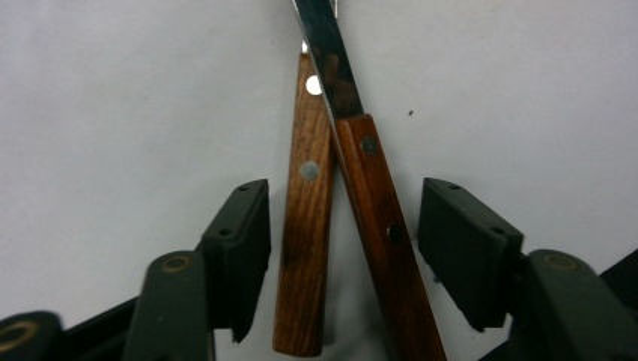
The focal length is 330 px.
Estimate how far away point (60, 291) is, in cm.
12.4
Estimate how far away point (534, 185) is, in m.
0.11
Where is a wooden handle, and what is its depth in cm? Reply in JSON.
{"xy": [298, 336], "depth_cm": 10.8}
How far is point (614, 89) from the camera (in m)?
0.11
